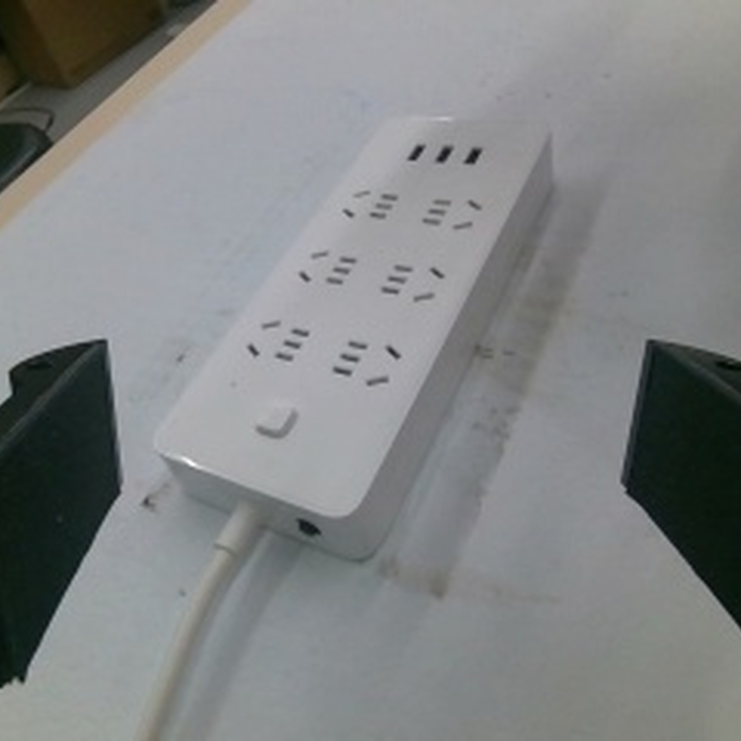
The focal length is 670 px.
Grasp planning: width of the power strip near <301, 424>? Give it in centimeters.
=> 9.0 centimeters
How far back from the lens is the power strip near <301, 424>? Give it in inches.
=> 9.1 inches
